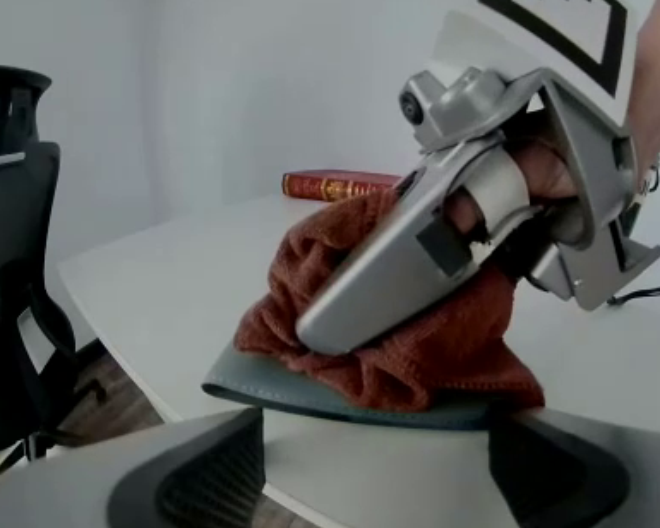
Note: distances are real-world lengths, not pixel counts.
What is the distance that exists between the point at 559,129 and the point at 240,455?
142 mm

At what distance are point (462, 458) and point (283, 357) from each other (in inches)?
3.76

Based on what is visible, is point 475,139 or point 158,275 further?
point 158,275

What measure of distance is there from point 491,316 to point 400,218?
6.4 centimetres

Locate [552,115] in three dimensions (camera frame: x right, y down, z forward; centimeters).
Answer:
(7.8, -5.7, 6.7)

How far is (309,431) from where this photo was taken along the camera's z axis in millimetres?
105

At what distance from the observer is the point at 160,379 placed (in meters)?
0.135

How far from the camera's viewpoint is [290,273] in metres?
0.129

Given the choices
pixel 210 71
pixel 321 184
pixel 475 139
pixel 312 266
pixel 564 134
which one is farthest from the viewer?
pixel 210 71

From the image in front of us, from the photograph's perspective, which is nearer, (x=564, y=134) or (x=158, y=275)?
(x=564, y=134)

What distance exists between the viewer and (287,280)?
0.129 metres

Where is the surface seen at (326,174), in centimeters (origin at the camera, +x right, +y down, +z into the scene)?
(-1.1, -21.1, 59.7)

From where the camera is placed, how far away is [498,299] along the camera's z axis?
104mm

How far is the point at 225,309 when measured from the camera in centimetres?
20.0

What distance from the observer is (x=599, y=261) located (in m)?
0.090

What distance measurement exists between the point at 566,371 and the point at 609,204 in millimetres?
115

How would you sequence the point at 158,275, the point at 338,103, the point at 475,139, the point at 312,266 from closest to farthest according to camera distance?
1. the point at 475,139
2. the point at 312,266
3. the point at 158,275
4. the point at 338,103

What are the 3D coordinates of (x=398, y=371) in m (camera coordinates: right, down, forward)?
(0.029, 0.046, 0.102)

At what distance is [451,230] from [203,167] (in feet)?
3.555

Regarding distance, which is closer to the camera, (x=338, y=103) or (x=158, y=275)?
(x=158, y=275)

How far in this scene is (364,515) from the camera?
6.9 cm

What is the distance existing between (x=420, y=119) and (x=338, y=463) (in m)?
0.175

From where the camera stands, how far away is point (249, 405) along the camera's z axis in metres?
0.118
